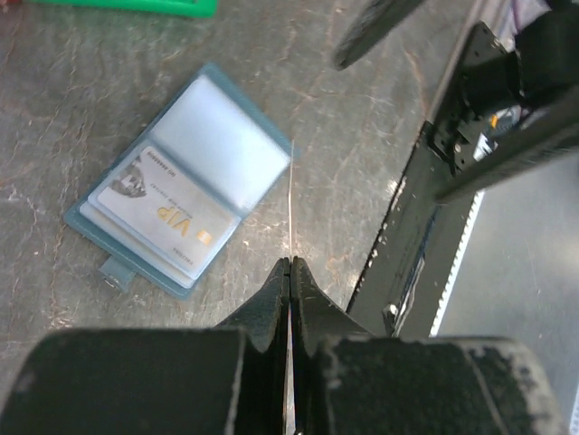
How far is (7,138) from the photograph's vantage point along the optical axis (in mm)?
229

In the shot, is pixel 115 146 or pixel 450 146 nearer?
pixel 115 146

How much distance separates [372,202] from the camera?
373mm

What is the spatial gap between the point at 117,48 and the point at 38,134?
85mm

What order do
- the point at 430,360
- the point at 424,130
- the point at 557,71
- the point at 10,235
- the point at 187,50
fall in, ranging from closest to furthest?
the point at 430,360, the point at 10,235, the point at 187,50, the point at 557,71, the point at 424,130

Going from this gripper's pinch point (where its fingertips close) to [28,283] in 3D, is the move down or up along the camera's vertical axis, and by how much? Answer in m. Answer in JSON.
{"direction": "down", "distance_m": 0.023}

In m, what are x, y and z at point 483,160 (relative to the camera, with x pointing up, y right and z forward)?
(0.020, 0.067, 0.125)

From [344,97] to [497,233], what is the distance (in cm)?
28.3

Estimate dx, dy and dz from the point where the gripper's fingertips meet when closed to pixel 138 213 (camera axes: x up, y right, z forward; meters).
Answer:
(0.023, -0.110, 0.105)

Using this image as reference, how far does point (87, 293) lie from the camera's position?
0.248 m

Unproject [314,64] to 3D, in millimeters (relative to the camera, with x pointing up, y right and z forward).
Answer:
(150, 19, 345)

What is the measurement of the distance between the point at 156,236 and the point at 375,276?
222 mm

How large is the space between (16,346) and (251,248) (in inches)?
6.84

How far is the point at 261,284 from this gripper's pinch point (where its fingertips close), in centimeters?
16.8

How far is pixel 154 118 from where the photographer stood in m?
0.271

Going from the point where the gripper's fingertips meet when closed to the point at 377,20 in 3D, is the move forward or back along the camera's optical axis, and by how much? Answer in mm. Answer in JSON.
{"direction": "back", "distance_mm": 34}

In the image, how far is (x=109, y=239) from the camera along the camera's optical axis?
0.825ft

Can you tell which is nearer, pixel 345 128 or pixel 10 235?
pixel 10 235

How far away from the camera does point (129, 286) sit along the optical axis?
0.855 ft

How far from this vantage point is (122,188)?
250mm

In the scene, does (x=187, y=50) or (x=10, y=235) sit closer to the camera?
(x=10, y=235)

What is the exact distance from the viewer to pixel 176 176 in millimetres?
268

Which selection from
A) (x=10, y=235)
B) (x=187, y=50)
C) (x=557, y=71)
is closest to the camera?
(x=10, y=235)

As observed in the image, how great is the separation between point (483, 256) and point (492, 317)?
0.266 ft

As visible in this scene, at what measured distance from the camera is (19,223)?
9.09 inches

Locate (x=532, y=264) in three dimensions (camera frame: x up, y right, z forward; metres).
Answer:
(-0.066, 0.341, 0.505)

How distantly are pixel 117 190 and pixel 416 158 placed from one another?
12.26 inches
